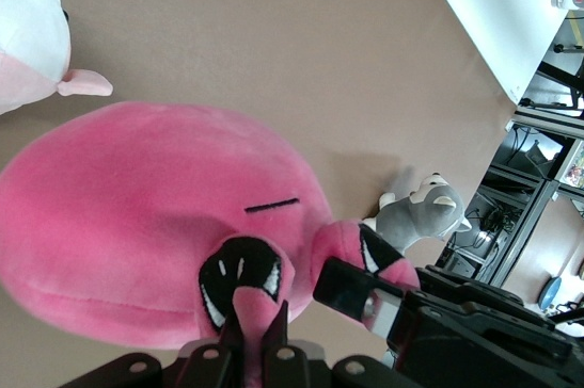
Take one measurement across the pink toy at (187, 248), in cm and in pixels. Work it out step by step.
Real size ≈ 12.9 cm
Opposite edges: (99, 338), (290, 146)
Apparent size = √((290 − 99)² + (338 − 146)²) = 271 px
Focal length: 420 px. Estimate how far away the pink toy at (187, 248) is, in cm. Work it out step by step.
Distance from the camera = focal length × real size ÷ apparent size = 420 × 12.9 ÷ 271 = 20.0 cm
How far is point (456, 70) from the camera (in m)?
0.90
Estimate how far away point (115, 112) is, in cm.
21.1
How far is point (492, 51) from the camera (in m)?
0.96
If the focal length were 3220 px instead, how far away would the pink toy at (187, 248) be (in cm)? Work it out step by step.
Distance from the camera = focal length × real size ÷ apparent size = 3220 × 12.9 ÷ 271 = 153.3 cm
